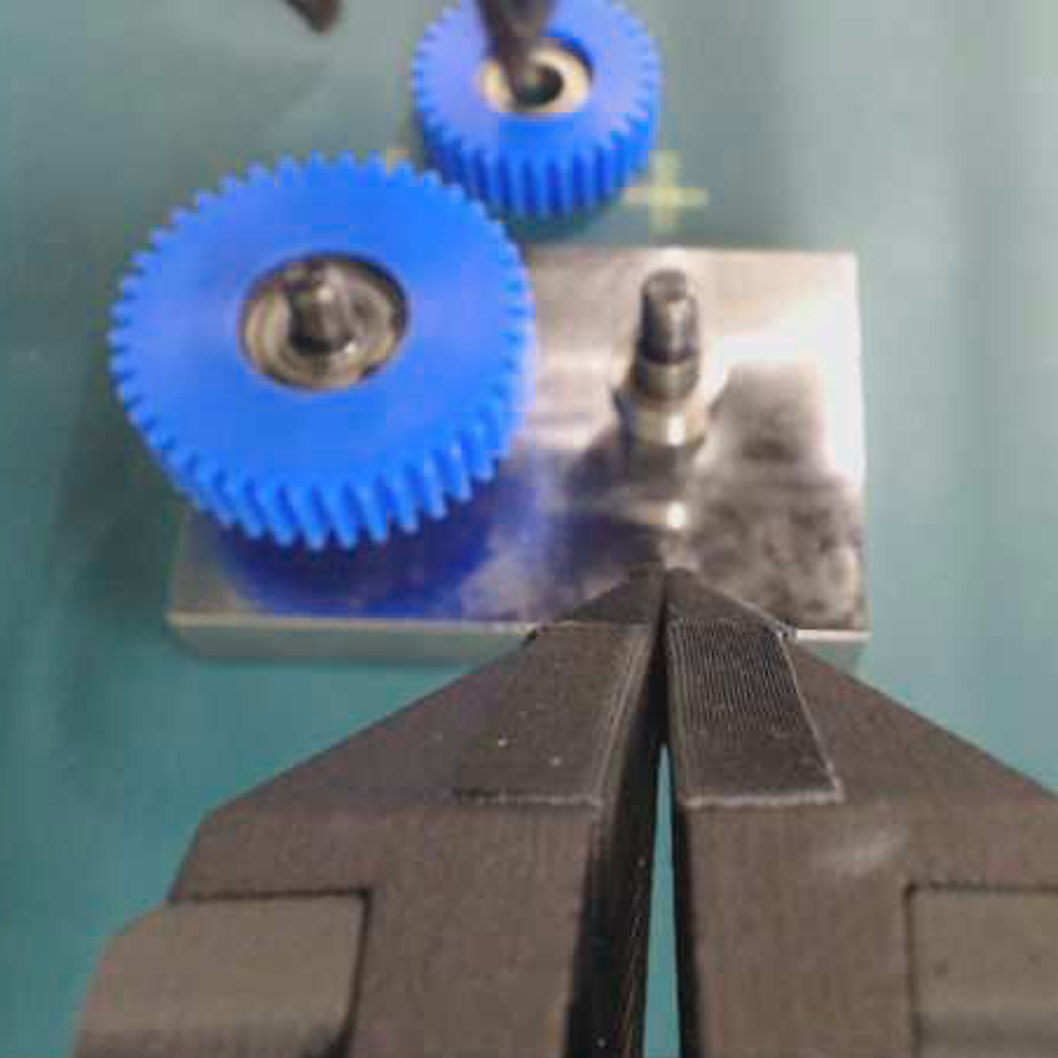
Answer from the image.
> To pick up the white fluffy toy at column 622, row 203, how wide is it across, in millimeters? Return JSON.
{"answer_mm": null}
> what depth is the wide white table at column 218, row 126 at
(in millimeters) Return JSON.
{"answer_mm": null}
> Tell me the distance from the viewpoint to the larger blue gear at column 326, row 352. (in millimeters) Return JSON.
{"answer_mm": 280}
